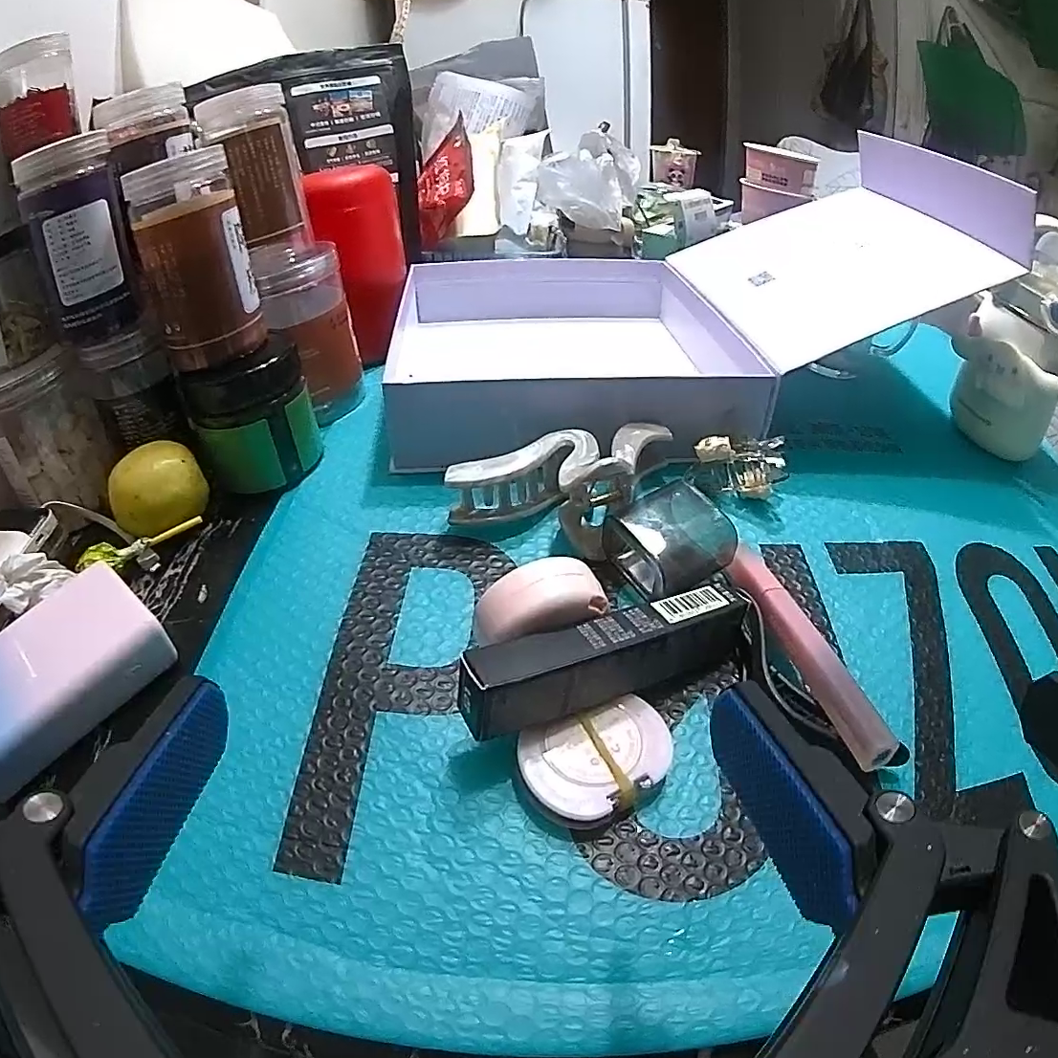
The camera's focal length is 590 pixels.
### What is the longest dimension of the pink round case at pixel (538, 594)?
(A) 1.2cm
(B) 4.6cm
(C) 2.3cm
B

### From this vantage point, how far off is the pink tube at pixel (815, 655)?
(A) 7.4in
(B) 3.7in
A

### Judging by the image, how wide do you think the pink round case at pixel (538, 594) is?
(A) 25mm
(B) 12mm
A

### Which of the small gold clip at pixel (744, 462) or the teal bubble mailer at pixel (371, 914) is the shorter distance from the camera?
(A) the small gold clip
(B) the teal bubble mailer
B

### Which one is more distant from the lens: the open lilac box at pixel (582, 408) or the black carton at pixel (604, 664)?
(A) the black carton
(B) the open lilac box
B

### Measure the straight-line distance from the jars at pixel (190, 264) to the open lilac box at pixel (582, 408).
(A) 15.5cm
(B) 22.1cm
B

